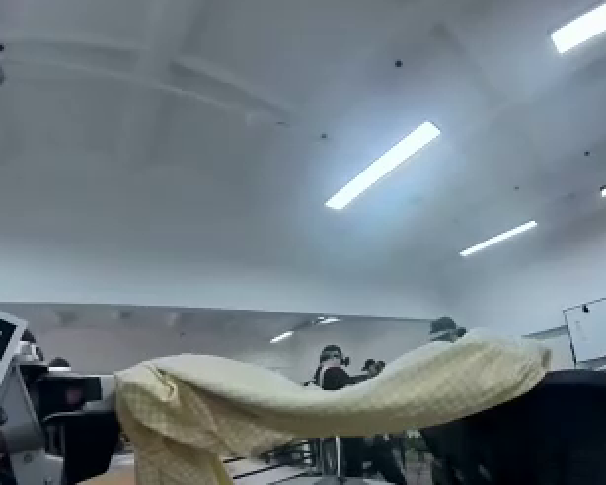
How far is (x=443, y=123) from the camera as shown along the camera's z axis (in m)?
3.159

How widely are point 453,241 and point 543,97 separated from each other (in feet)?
9.954

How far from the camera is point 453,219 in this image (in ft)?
15.116

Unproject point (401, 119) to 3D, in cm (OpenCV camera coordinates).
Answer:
(101.4, -136.6, 318.0)

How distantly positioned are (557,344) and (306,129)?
4.958 metres

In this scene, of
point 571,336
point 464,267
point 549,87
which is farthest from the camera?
point 464,267

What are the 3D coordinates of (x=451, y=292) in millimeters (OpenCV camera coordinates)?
(3091, 936, 5752)

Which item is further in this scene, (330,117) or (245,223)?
(245,223)

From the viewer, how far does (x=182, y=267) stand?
3546mm

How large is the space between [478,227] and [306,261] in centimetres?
305.6

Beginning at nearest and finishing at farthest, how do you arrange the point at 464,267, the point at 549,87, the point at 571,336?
1. the point at 549,87
2. the point at 571,336
3. the point at 464,267

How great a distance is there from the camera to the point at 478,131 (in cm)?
317.6

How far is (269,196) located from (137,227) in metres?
1.684

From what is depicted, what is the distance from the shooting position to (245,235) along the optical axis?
418.4 centimetres

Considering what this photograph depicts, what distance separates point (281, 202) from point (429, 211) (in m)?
2.220

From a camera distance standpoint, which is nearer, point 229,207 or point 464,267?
point 229,207

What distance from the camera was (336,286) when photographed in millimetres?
4639

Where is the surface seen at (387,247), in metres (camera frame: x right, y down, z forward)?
(1.507, 0.051, 5.293)

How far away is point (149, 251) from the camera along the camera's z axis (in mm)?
3404

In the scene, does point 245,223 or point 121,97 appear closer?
point 121,97

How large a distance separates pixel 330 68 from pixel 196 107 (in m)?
1.291

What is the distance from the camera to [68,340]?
452.4 centimetres

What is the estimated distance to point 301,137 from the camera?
340.3 cm
